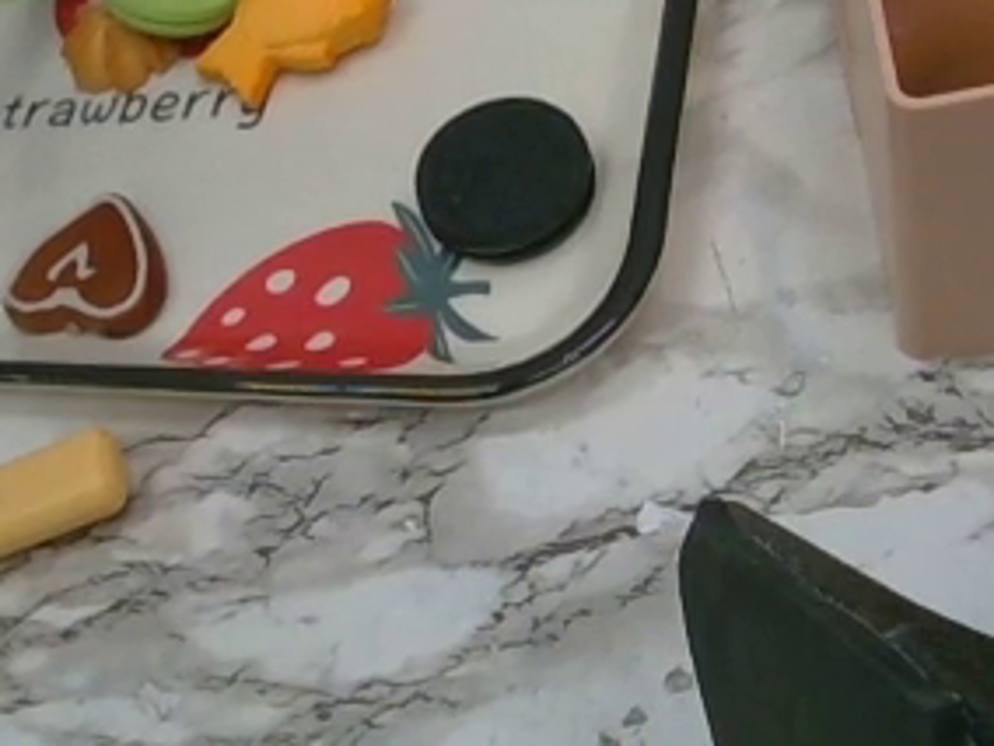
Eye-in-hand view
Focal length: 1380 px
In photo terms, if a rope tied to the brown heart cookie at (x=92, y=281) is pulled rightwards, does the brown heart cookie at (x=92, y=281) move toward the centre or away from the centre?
toward the centre

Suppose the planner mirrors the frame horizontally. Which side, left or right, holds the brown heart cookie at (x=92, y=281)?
right

